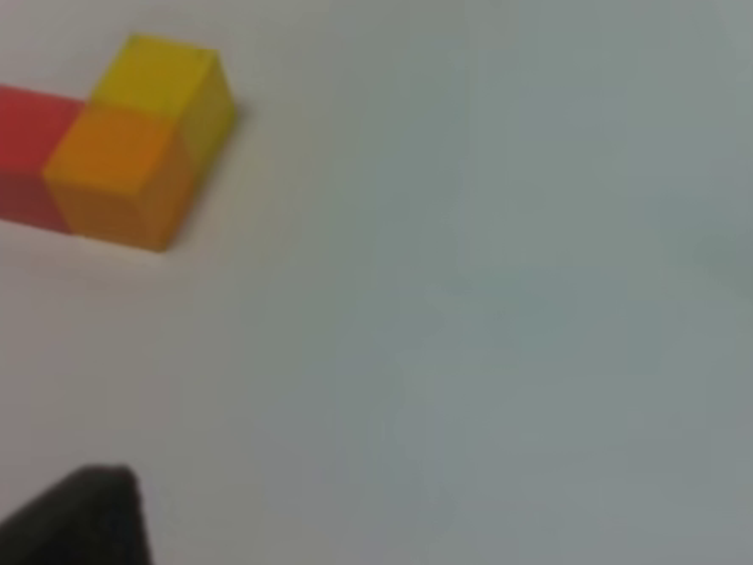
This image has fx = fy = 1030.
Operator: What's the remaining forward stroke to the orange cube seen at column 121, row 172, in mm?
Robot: 300
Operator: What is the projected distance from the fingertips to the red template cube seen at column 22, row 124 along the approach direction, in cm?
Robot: 32.1
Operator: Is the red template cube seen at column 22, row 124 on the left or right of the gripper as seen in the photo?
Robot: left
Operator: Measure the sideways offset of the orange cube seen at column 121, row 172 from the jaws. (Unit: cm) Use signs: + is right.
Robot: -15.4
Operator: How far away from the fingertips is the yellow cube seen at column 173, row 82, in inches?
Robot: 14.6
